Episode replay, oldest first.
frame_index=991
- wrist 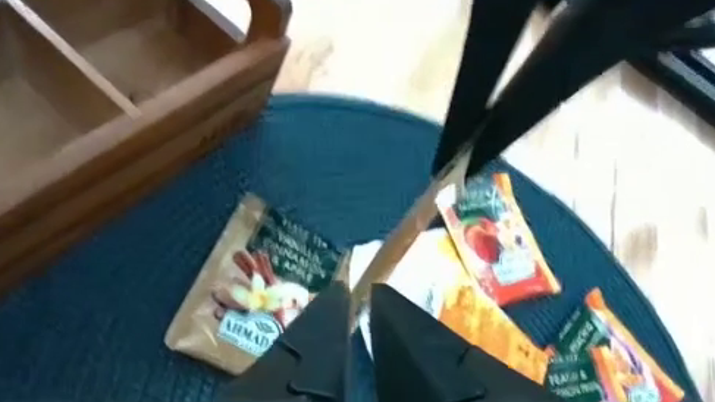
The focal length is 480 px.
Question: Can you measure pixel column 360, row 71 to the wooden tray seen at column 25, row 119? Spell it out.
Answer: Seven inches.

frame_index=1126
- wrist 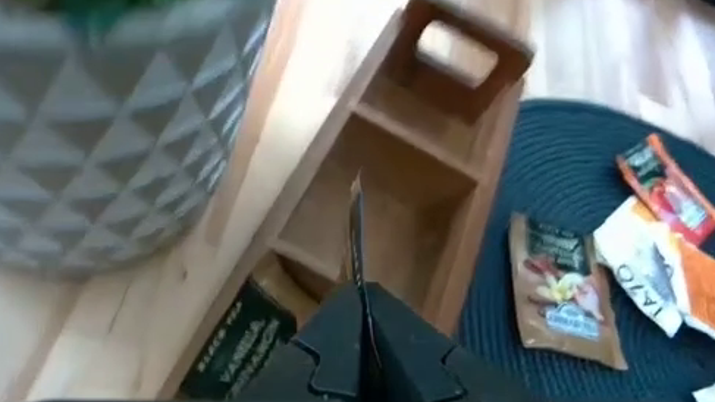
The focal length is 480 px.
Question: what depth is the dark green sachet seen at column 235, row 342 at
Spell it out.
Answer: Six inches.

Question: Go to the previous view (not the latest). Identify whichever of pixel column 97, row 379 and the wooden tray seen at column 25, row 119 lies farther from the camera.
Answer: The wooden tray seen at column 25, row 119.

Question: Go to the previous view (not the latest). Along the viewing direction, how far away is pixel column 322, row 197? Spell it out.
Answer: Nine inches.

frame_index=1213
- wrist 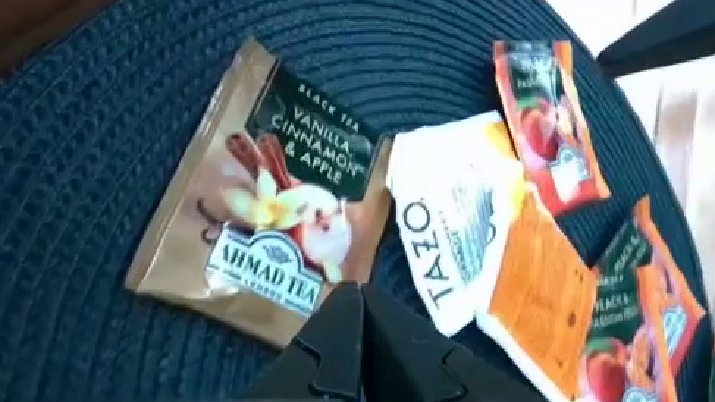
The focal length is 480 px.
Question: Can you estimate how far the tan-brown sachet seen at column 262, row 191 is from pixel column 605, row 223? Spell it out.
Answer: Seven inches.

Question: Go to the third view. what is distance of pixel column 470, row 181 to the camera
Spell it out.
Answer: Seven inches.

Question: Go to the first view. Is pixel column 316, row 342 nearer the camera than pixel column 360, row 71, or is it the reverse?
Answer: Pixel column 316, row 342.

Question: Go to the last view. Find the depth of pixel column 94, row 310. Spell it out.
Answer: Four inches.

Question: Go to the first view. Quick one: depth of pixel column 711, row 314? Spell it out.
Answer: Thirteen inches.

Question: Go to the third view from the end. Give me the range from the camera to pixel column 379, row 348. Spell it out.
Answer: Four inches.

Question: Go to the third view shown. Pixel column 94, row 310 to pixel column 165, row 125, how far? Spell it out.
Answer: Two inches.

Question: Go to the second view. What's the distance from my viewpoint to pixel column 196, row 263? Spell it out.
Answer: Eight inches.

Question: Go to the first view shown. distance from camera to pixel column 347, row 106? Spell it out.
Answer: Eleven inches.

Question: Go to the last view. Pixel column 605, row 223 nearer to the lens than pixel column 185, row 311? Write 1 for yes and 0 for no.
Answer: 0

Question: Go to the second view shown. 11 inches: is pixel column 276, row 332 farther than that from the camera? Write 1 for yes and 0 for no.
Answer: 0

